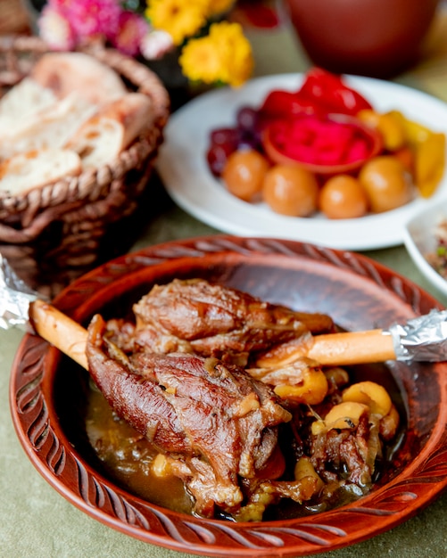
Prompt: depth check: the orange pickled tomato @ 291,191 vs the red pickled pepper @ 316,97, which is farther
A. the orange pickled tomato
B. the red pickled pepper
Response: B. the red pickled pepper

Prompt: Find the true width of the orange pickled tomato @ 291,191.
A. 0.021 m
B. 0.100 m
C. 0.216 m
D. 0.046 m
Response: D. 0.046 m

